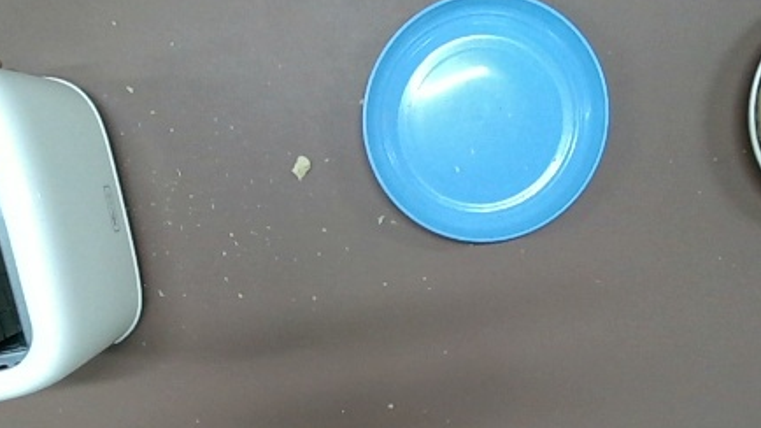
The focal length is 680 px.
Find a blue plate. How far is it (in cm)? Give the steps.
Pixel: (486, 102)
Edges: (363, 116), (607, 116)
Size in pixels = 607 - 363 = 244 px
Actual size ≈ 19.8 cm
Distance from the camera = focal length × actual size / size in pixels = 680 × 19.8 / 244 = 55.2 cm
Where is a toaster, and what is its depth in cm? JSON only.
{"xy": [2, 148], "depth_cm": 42.3}
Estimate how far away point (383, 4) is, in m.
0.558
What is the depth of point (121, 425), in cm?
62.4
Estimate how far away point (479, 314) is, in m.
0.600
